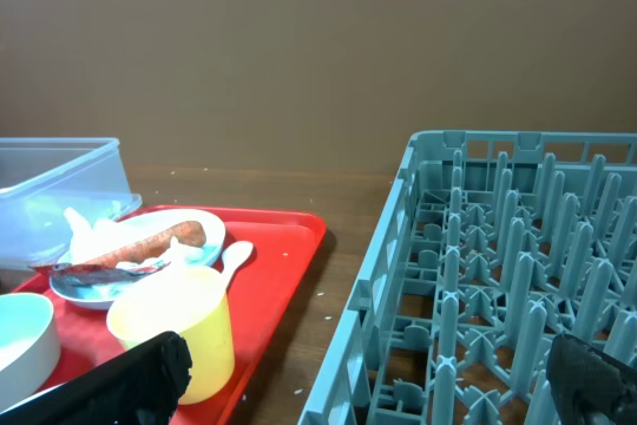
the bowl located at x=28, y=308 sideways distance from gripper = left: 30.2 centimeters
the carrot located at x=151, y=247 ahead of fingertips along the approach axis = 29.5 centimeters
distance camera to the bowl located at x=28, y=308 = 33.7 centimeters
the carrot located at x=151, y=247 L-R distance from jaws = left: 24.1 centimeters
